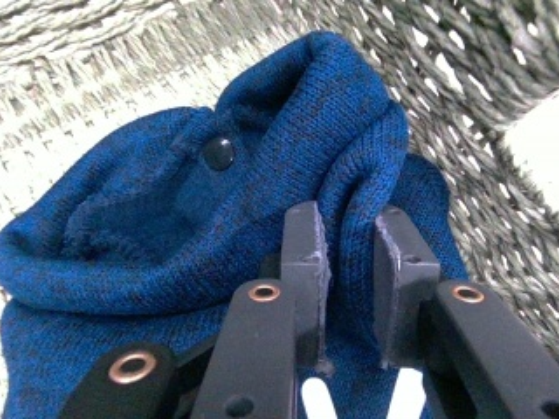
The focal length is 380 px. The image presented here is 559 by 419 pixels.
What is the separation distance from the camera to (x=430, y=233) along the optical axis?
0.113 metres

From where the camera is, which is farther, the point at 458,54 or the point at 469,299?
the point at 458,54

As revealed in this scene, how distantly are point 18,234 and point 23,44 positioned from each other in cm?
9.1

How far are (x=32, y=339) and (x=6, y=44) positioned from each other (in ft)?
0.432

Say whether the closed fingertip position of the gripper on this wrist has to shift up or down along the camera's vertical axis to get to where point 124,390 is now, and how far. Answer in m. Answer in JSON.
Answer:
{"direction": "down", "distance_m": 0.019}

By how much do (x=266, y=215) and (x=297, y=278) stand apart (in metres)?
0.033

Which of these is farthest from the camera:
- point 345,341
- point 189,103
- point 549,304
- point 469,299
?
point 189,103

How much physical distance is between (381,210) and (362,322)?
29 mm

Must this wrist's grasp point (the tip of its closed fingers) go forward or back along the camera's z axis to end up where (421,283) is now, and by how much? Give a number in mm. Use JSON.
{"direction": "back", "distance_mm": 37}

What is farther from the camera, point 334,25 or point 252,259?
point 334,25

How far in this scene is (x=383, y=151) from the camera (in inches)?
3.93

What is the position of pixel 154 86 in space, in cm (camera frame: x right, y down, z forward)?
(-5.8, -5.8, 18.1)

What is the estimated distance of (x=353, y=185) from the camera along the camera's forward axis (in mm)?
101

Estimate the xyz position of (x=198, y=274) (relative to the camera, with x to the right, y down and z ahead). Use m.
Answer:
(-0.022, 0.018, 0.106)

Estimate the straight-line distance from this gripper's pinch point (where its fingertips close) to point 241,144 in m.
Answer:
0.058

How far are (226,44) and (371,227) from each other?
5.25 inches

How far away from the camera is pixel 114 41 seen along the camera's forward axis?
18.6cm

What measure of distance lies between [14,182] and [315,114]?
0.477 feet

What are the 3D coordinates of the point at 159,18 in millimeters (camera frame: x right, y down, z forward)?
(-58, -93, 187)

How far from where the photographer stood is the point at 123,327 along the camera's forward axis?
10.6cm

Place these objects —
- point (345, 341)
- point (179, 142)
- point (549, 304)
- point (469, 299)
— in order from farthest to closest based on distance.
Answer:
point (179, 142) > point (549, 304) > point (345, 341) > point (469, 299)

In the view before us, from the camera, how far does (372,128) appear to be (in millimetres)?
103

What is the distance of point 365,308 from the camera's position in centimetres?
9.3

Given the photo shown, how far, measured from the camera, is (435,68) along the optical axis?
4.31 inches

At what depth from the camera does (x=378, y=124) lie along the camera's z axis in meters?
0.104

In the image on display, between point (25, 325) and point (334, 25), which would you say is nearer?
point (25, 325)

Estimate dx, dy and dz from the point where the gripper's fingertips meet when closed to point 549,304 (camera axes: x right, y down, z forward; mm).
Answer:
(70, 25, 7)
